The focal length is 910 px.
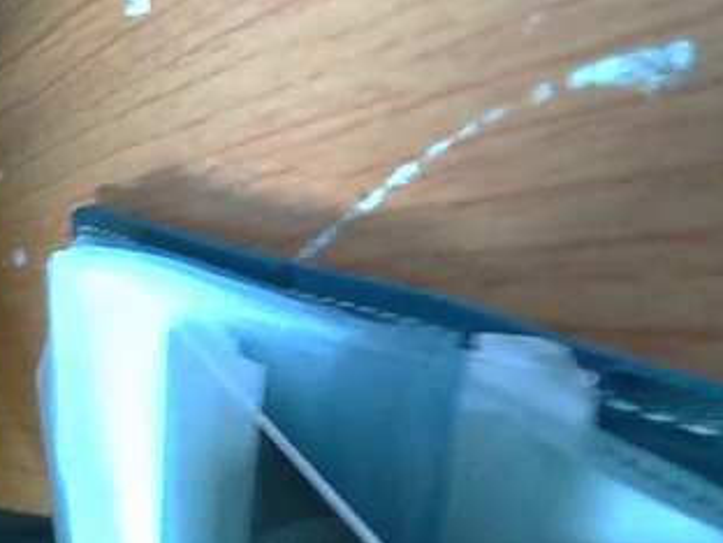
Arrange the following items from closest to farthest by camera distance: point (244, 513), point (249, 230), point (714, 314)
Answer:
1. point (714, 314)
2. point (244, 513)
3. point (249, 230)

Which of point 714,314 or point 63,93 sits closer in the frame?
point 714,314

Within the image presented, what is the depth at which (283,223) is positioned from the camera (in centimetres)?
11.1

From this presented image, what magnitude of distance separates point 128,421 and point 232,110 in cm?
4.2

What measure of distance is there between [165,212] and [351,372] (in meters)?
0.052

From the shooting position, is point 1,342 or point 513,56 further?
point 1,342

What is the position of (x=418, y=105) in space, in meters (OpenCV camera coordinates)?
(0.005, -0.016, 0.093)

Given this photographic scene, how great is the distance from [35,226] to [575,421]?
0.403ft

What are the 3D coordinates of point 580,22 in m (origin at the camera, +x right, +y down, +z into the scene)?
(0.018, -0.020, 0.079)

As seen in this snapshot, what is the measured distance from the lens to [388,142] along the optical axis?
0.318ft

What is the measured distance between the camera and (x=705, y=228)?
0.239 ft

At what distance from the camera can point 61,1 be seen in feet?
0.497

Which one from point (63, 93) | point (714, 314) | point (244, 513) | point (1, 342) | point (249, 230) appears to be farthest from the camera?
point (1, 342)

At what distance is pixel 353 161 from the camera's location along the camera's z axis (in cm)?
10.1

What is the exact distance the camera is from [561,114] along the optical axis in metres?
0.081

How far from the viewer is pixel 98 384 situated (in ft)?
0.388

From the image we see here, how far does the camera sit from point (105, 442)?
0.119m

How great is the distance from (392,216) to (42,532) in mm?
98

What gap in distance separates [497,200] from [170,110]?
59 mm

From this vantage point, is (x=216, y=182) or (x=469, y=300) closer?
(x=469, y=300)

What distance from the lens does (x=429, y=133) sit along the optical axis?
9.3 cm

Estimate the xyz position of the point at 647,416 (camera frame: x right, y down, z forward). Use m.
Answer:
(0.023, 0.012, 0.077)
